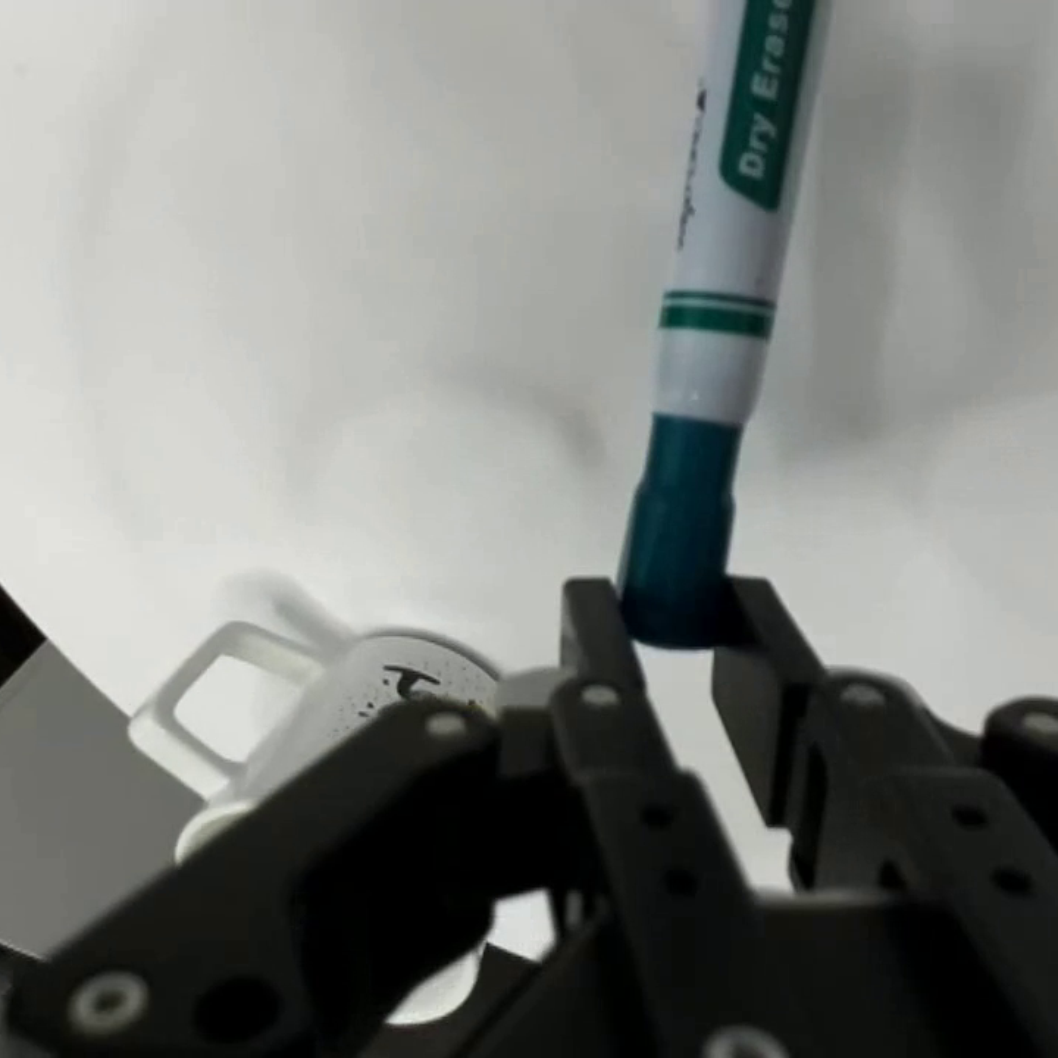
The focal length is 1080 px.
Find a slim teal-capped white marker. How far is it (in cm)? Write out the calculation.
Position in the image: (757, 93)
Endpoints: (661, 308), (770, 328)
Size in the image = sqrt((770 - 661)**2 + (328 - 308)**2) = 111 px
Actual size ~ 1.6 cm
Distance from the camera = focal length * actual size / size in the image = 1080 * 1.6 / 111 = 15.6 cm
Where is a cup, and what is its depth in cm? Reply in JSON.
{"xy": [391, 666], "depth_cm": 34.0}
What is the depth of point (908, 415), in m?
0.263
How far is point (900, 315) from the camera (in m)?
0.249
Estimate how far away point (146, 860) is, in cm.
113.7
